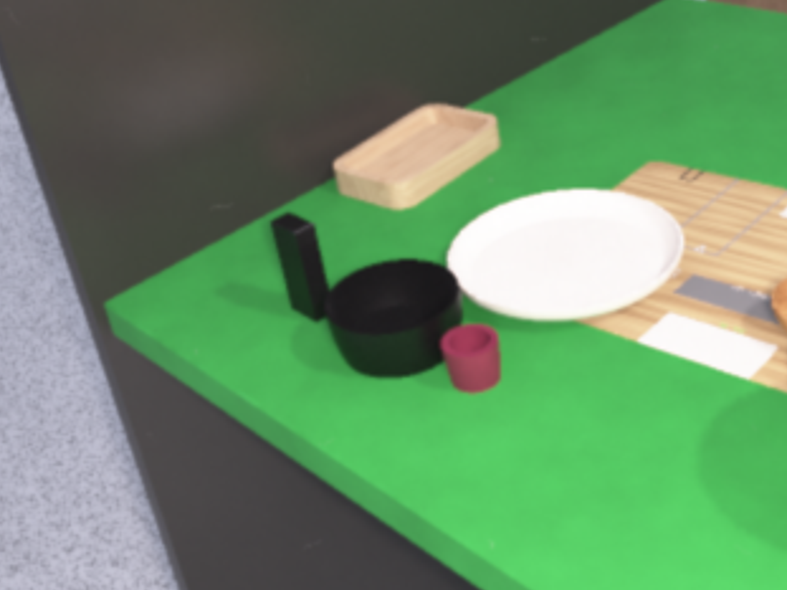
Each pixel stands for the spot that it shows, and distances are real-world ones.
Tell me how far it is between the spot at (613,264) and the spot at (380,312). 157 millimetres
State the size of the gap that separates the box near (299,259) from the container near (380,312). 21 millimetres
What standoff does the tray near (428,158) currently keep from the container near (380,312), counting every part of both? 137 millimetres
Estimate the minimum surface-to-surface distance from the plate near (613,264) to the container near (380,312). 8 millimetres
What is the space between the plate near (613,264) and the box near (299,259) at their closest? 82 millimetres
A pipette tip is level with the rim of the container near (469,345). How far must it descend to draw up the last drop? 24 millimetres
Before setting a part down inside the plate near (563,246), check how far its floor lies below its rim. 14 millimetres
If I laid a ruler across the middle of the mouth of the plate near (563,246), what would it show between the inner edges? 150 millimetres
